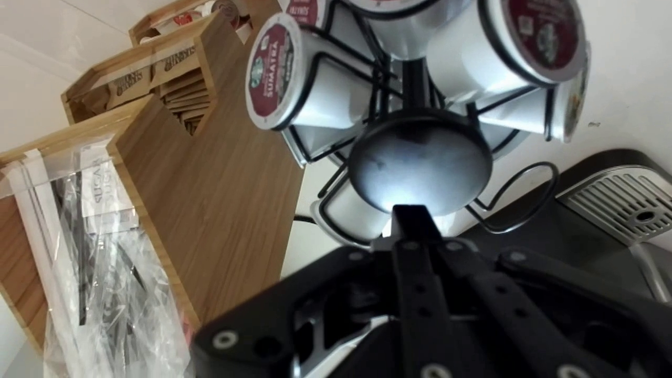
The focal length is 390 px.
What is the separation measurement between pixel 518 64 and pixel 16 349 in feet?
2.584

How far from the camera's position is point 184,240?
245 millimetres

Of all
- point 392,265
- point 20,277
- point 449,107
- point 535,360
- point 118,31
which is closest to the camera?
point 535,360

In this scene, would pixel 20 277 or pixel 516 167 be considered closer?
pixel 20 277

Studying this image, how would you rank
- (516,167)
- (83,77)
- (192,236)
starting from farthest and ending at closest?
(516,167) → (83,77) → (192,236)

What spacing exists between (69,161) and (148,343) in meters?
0.140

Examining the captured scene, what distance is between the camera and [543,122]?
0.546 ft

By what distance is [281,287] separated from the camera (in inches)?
4.09

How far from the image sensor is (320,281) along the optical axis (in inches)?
4.19

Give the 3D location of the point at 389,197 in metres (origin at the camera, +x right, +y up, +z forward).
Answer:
(0.025, -0.003, 0.188)

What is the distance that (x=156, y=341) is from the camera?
25.8 cm

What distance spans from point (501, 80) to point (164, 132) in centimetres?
20.2

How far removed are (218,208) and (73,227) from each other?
0.101 metres

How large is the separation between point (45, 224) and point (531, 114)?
13.26 inches

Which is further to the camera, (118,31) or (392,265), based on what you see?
(118,31)

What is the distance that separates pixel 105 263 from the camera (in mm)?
261

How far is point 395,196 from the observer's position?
7.37 inches

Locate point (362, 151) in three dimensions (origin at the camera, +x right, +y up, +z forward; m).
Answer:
(0.011, 0.018, 0.176)

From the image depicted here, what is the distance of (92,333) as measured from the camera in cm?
26.6

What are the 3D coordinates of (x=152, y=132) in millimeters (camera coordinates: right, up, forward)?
(-116, 36, 240)

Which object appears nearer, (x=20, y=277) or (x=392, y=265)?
(x=392, y=265)

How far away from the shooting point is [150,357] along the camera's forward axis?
0.260 m

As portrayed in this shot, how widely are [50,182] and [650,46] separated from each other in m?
0.627
